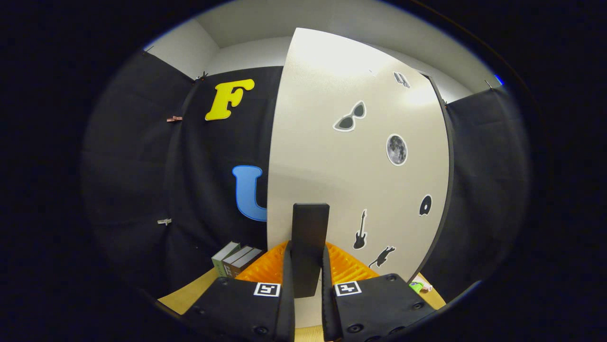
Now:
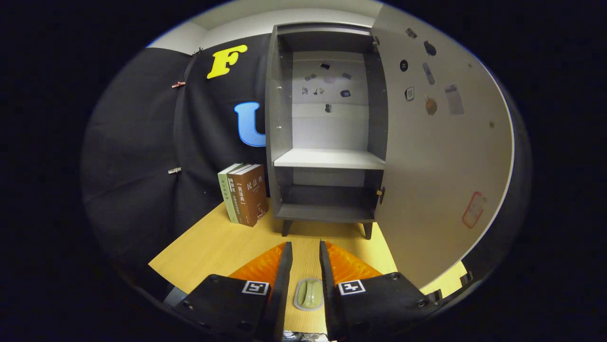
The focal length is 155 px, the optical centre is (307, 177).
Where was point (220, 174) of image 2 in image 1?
[214, 258]
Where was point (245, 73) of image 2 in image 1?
[249, 122]
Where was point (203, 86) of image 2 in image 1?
[200, 129]
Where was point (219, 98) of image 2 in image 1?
[216, 152]
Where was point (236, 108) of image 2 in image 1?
[234, 170]
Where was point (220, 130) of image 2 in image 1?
[216, 190]
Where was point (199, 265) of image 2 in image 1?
out of view
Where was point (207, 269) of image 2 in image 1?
out of view
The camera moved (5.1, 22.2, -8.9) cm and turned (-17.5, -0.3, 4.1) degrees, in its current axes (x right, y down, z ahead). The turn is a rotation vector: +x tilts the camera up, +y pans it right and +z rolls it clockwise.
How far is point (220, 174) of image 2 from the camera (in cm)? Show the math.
Match in image 1: (214, 258)
Lens distortion: too large to triangulate
Estimated depth: about 55.1 cm
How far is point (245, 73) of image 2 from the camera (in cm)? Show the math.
Match in image 1: (249, 122)
Lens distortion: too large to triangulate
Estimated depth: about 67.7 cm
